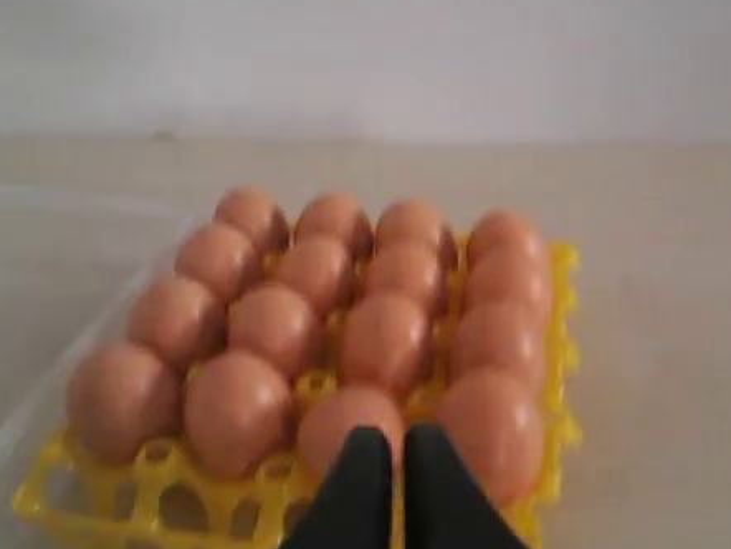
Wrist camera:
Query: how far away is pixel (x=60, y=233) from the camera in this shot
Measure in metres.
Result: 0.485
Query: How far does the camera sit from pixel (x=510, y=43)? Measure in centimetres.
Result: 62.5
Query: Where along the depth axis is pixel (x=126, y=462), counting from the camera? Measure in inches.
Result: 12.8
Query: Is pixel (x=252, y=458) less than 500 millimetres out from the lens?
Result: yes
